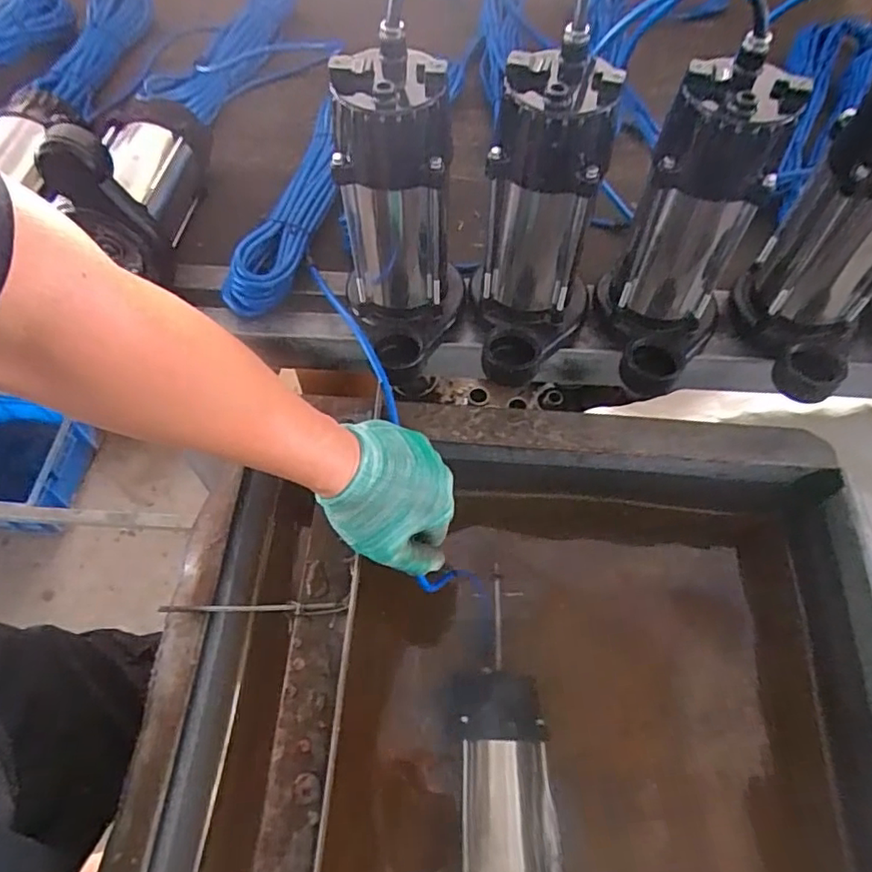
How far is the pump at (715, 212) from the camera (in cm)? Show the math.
Endpoints: (768, 29), (624, 387)
True size ≈ 33.3 cm
Size in the image = √((768 - 624)² + (387 - 29)²) = 386 px
Focal length ≈ 600 px
Depth = focal length · true size / size in the image = 600 · 33.3 / 386 = 51.8 cm
